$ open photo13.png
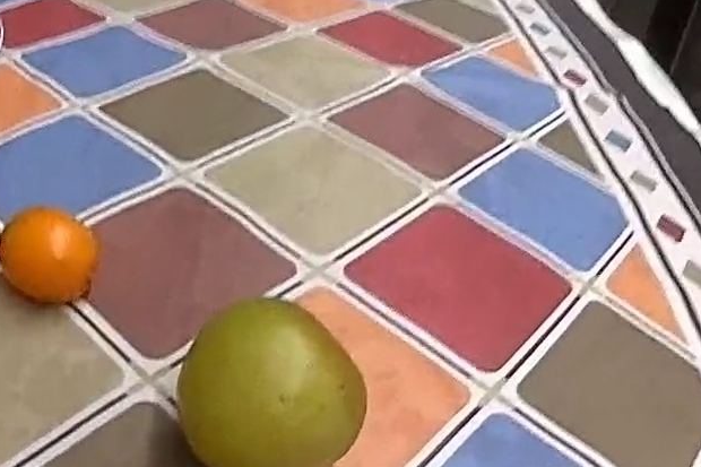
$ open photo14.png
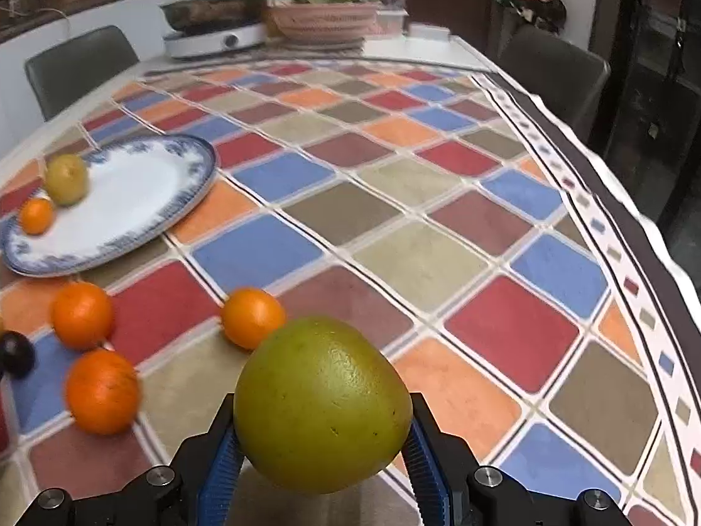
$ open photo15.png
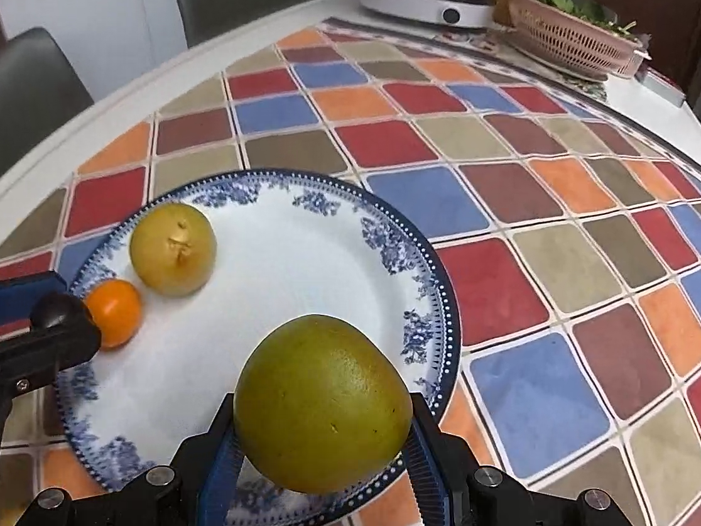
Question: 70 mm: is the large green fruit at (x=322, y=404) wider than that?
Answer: nope

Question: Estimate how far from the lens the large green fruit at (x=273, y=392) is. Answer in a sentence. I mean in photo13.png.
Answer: The depth at the large green fruit at (x=273, y=392) is 157 mm.

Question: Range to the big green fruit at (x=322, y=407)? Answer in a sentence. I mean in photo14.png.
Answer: Seen from the camera, the big green fruit at (x=322, y=407) lies at a depth of 85 mm.

